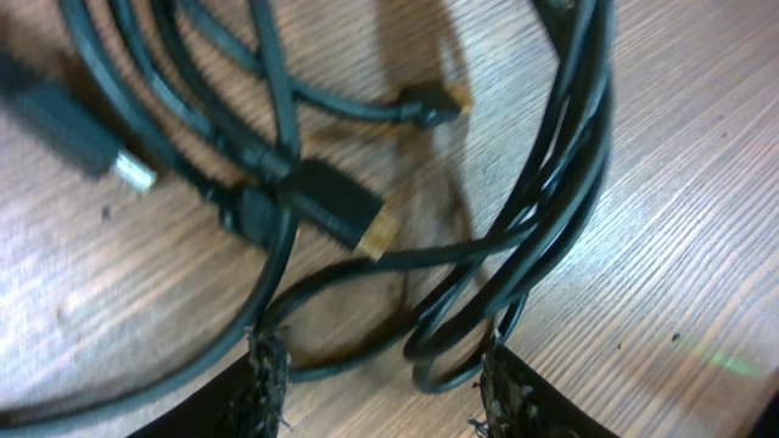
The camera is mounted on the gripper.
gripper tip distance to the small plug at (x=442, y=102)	8.5 centimeters
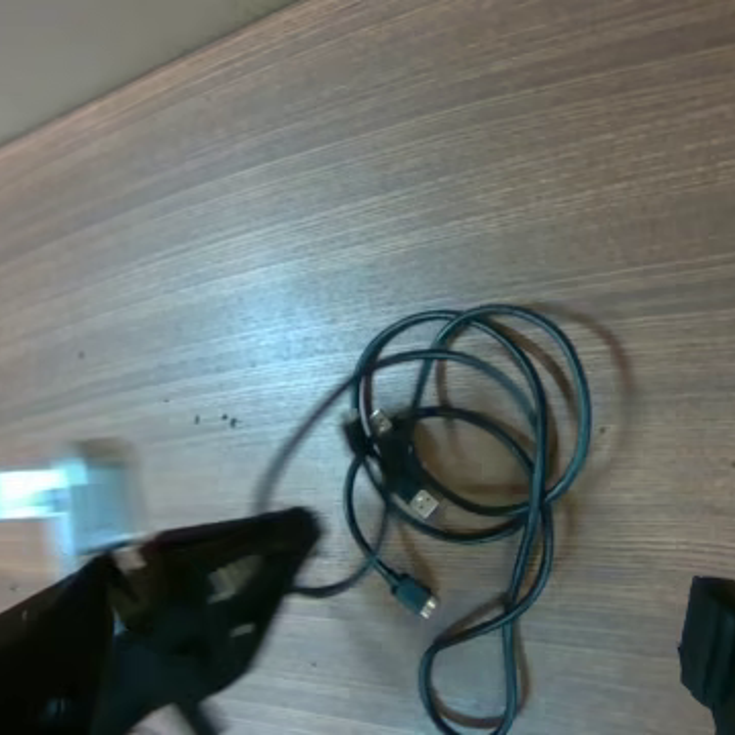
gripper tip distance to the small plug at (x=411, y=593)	31.4 centimeters
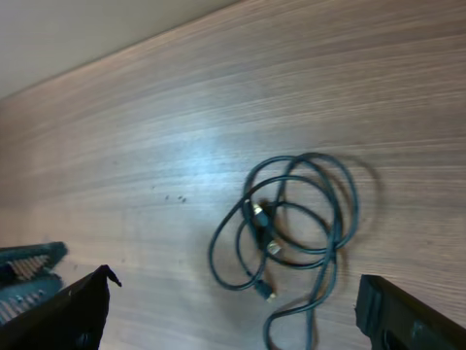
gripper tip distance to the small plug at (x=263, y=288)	31.6 centimeters
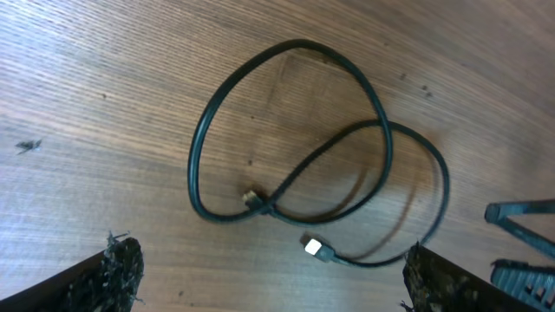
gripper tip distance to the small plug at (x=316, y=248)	16.9 centimeters
